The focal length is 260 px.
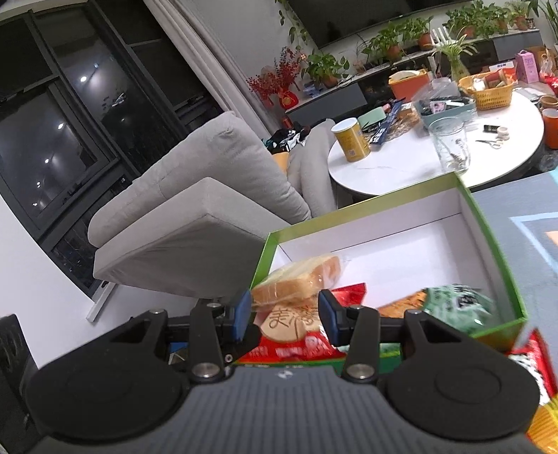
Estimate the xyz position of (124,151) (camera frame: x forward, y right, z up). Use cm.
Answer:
(127.8, -88.8, 43.5)

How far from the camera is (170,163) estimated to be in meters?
0.488

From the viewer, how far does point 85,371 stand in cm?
4.4

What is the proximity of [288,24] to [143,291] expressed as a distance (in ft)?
7.469

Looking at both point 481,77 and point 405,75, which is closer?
point 481,77

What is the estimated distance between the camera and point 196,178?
470mm

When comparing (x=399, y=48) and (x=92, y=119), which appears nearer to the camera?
(x=92, y=119)

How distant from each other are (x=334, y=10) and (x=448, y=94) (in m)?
1.718

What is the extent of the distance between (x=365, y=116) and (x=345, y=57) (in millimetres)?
1475

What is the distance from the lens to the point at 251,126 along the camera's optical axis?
2.171 meters

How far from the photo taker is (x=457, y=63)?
691 mm

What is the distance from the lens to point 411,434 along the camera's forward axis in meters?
0.032

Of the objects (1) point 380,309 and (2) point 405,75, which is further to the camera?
(2) point 405,75

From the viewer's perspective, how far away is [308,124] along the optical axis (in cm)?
218.5

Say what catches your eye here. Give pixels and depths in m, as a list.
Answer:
- red bag (298, 336): 0.234 m
- bread (298, 279): 0.271 m
- green snack bag (457, 307): 0.158 m

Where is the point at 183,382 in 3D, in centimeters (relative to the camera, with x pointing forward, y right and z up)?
(5.0, -2.2, -3.6)

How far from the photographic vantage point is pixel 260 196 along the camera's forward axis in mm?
532

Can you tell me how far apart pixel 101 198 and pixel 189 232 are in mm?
1020
